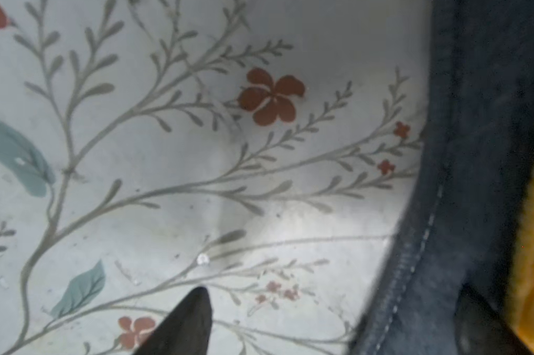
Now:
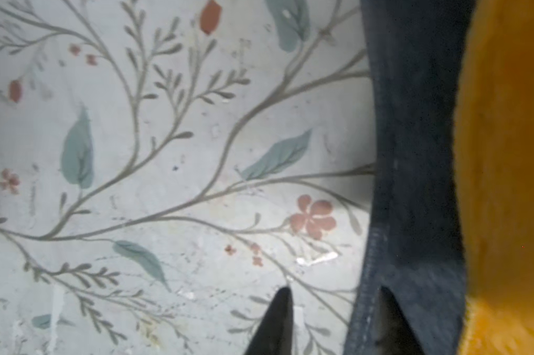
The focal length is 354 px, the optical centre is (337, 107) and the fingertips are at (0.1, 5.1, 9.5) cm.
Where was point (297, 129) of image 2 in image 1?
[86, 264]
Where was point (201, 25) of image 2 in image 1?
out of view
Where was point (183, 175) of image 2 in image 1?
out of view
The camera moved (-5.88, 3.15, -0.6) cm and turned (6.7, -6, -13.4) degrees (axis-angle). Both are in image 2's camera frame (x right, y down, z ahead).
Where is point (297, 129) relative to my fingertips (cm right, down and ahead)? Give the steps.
In image 1: (86, 264)
Lens distortion: small
With the camera's turn undone = (86, 264) rotated by (-6.7, 6, 13.4) degrees = (95, 244)
Shift in x = 95 - 297 = -202 px
Pixels from centre = 95 - 337 = -242 px
Depth = (focal length * move right - pixels from centre * move ahead) / shift = (354 * (-5.88) - (-242) * (-0.6)) / (-202) = (-2081.52 - 145.2) / (-202) = -2226.72 / (-202) = 11.0 cm
Right of the camera = (x - centre x) * depth / focal length = (297 - 337) * 11.0 / 354 = -1.2 cm
Down from the camera = (y - centre y) * depth / focal length = (129 - 107) * 11.0 / 354 = 0.7 cm
From the fingertips = (right, down, depth) - fingertips = (-1.2, 0.7, 11.0) - (0.1, 5.1, 9.5) = (-1.3, -4.4, 1.5) cm
Between the fingers? no
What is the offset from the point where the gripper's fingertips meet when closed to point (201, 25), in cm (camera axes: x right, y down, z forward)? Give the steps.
In image 1: out of view, so can't triangulate
Estimated depth ≈ 11.0 cm
Right of the camera ≈ -4.2 cm
Down from the camera ≈ -2.4 cm
From the fingertips = (right, down, depth) - fingertips = (-4.2, -2.4, 11.0) - (0.1, 5.1, 9.5) = (-4.3, -7.5, 1.5) cm
Between the fingers? no
